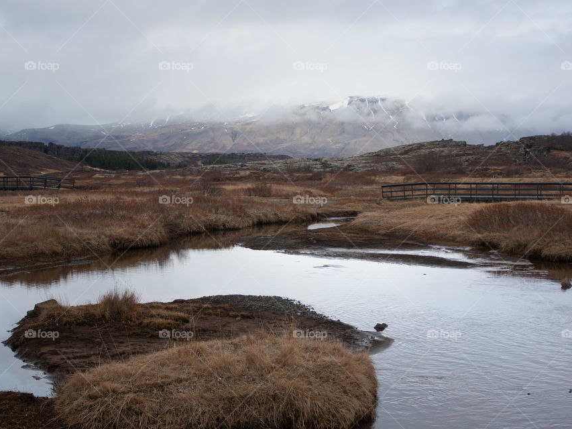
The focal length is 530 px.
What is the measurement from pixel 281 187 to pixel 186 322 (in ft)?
162

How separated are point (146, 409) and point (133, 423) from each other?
10.0 inches

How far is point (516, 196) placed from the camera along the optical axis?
43144mm

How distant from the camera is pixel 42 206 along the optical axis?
35.4 m

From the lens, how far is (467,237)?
29.3 meters

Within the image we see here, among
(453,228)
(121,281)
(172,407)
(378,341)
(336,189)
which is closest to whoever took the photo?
(172,407)

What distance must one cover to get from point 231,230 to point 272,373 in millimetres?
28915

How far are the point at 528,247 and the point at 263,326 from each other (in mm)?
16609

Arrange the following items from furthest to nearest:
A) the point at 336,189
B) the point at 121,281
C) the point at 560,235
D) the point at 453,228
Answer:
the point at 336,189, the point at 453,228, the point at 560,235, the point at 121,281

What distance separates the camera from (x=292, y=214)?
142 ft

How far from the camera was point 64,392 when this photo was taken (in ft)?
27.8

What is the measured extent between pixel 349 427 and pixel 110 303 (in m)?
7.43

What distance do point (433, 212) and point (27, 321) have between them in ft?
96.1

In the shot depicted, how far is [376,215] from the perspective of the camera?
125 ft

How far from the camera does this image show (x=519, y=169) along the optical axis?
70856 millimetres

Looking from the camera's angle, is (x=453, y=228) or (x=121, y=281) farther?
(x=453, y=228)

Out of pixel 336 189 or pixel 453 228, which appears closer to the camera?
pixel 453 228

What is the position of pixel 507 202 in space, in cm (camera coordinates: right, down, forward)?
(1634, -91, 3870)

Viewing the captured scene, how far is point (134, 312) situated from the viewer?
1339 cm

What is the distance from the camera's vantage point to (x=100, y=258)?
24.9 m

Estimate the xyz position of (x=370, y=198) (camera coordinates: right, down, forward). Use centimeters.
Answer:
(837, -163, 5234)

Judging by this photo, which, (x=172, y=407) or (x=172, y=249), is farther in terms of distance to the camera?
(x=172, y=249)

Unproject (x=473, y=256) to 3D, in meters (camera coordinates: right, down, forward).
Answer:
(8.94, 1.99, 25.05)
